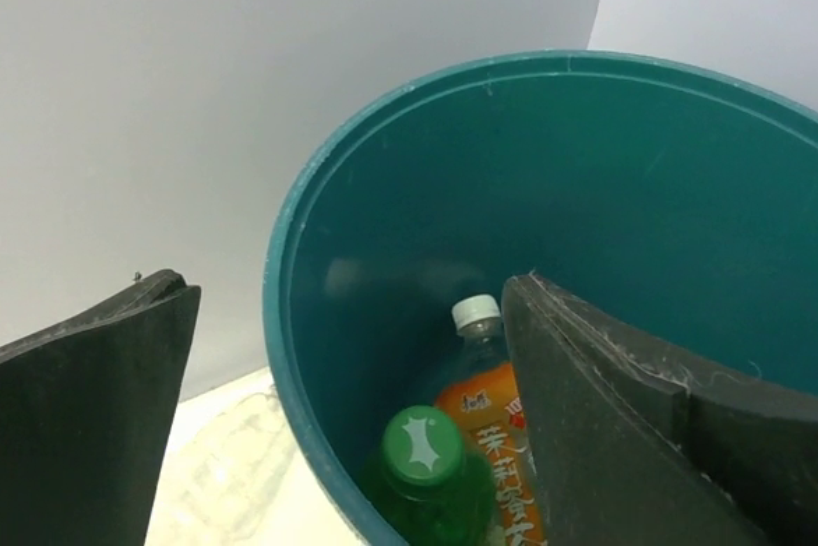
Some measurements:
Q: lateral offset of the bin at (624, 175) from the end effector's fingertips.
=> right 13.7 centimetres
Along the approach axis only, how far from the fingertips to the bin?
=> 12.8 centimetres
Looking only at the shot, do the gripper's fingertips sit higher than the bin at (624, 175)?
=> no
